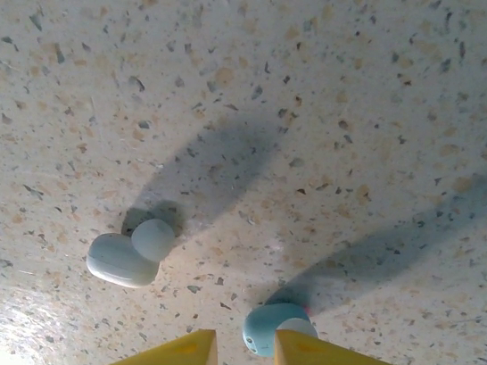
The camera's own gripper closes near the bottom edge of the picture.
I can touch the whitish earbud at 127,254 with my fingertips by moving 3.3cm to the left, 1.9cm up and 1.5cm forward.
